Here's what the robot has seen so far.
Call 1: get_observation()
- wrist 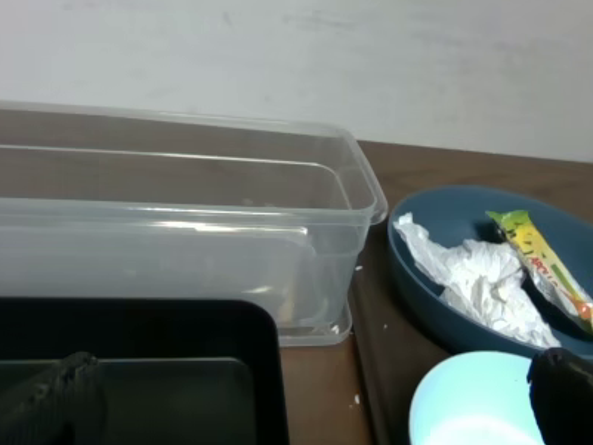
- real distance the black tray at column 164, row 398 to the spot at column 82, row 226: 10 cm
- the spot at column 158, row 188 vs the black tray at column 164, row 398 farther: The spot at column 158, row 188
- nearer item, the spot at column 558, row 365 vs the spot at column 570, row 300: The spot at column 558, row 365
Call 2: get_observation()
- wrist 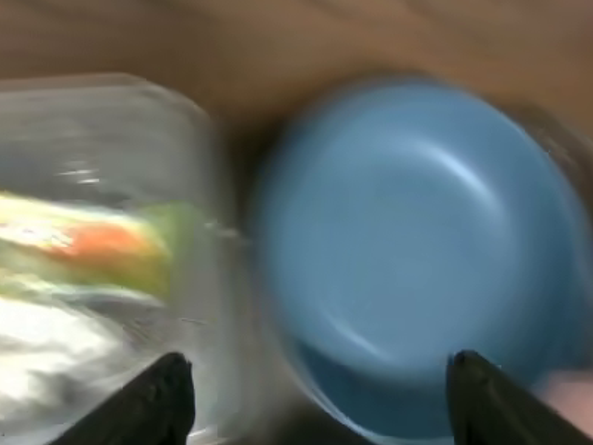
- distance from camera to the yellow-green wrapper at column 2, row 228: 22 cm
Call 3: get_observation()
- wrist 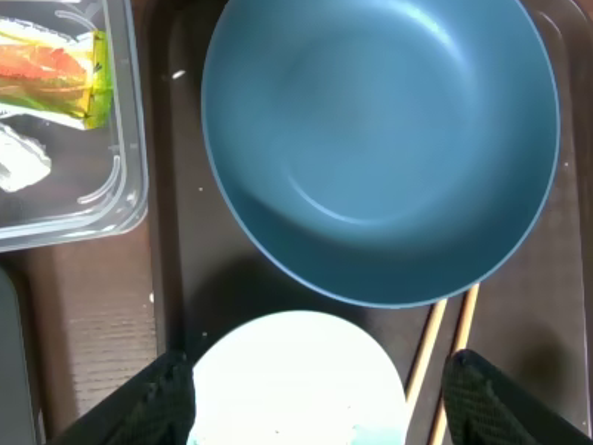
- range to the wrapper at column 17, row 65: 22 cm
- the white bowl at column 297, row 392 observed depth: 28 cm
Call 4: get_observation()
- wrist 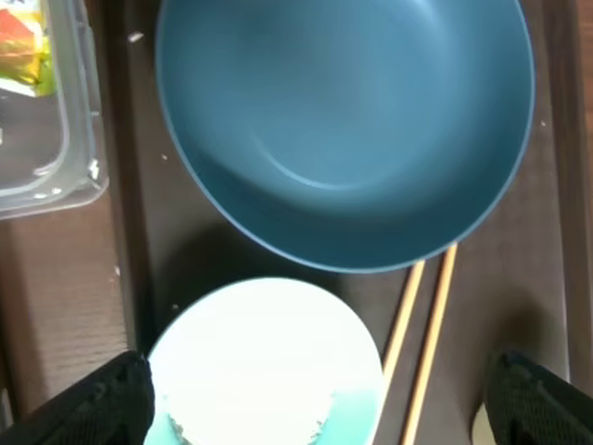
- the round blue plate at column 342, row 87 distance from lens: 28 cm
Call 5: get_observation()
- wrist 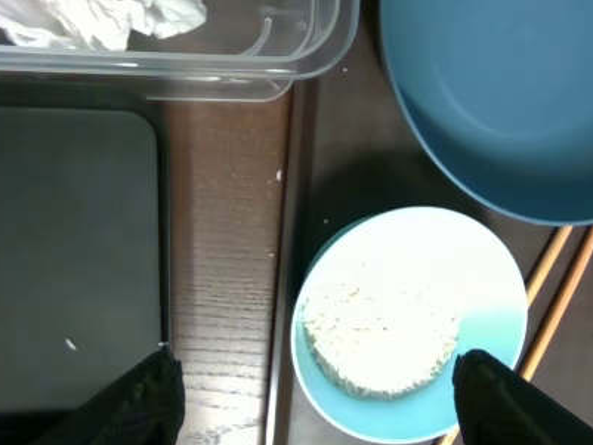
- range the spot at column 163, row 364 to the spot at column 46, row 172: 18 cm
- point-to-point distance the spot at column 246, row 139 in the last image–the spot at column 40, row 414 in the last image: 18 cm
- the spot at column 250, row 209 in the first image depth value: 26 cm
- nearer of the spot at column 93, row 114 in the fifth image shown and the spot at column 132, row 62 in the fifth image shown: The spot at column 132, row 62 in the fifth image shown
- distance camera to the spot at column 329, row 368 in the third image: 28 cm
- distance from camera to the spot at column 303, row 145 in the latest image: 25 cm
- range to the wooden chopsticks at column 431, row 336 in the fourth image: 30 cm
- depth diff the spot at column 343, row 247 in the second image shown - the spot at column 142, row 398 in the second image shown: 23 cm
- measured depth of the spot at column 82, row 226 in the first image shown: 25 cm
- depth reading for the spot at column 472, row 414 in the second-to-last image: 32 cm
